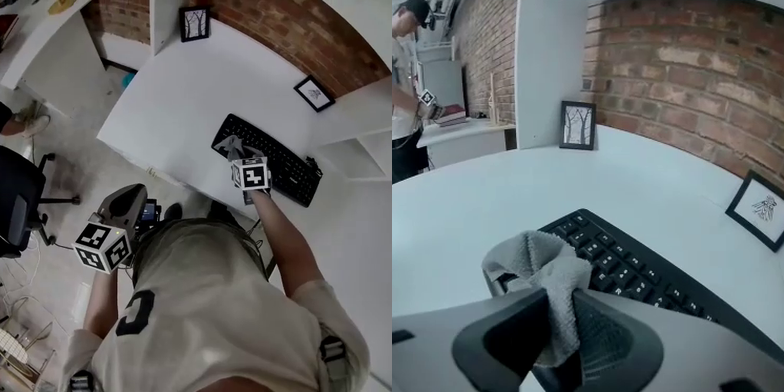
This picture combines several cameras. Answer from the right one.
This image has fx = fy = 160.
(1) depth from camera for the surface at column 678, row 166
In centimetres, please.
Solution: 39.6 cm
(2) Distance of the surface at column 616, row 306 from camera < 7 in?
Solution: yes
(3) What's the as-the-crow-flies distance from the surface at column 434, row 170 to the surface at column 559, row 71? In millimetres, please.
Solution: 458 mm
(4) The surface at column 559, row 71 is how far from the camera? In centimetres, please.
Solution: 42.9 cm
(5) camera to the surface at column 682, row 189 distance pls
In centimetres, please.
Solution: 38.2 cm
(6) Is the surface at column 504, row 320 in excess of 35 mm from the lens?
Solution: yes
